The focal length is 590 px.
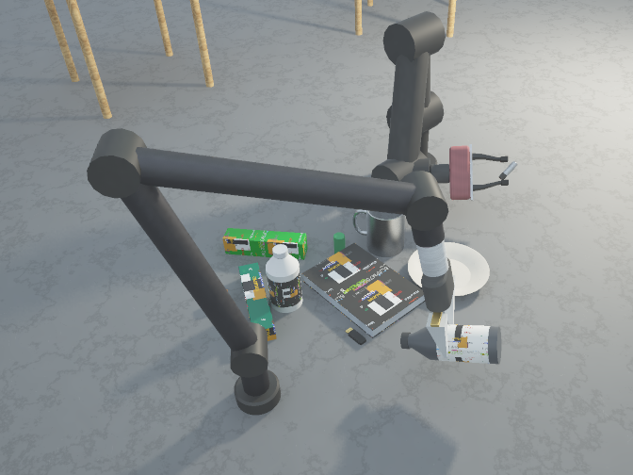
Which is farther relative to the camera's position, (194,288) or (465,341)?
(465,341)

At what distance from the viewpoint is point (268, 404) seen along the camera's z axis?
103.3 cm

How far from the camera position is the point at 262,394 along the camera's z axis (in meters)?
1.036

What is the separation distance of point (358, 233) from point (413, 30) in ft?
1.603

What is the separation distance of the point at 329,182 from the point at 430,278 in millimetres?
247

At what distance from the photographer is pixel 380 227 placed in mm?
1302

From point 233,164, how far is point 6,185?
1210 mm

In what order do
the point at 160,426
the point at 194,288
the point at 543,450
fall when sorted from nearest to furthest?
the point at 194,288 < the point at 543,450 < the point at 160,426

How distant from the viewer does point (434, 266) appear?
0.905 m

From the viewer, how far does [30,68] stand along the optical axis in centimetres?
237.4

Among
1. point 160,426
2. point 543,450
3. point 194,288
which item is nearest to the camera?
point 194,288

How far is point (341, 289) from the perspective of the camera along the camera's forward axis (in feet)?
4.084

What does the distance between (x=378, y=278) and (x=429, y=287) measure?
357 mm

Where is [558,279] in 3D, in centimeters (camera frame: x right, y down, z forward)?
(52.8, 9.2, 126.1)

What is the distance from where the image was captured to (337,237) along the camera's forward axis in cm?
133.7

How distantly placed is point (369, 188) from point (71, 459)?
0.685 metres

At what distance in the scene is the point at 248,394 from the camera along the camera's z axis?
103.6 centimetres

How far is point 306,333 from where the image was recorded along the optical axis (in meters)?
1.188

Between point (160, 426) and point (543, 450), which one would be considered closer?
point (543, 450)

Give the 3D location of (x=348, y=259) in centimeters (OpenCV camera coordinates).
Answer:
(7.4, 5.0, 131.9)

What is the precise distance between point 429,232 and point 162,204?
382 mm

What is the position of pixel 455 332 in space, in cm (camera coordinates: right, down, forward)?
(24.0, 16.4, 100.3)
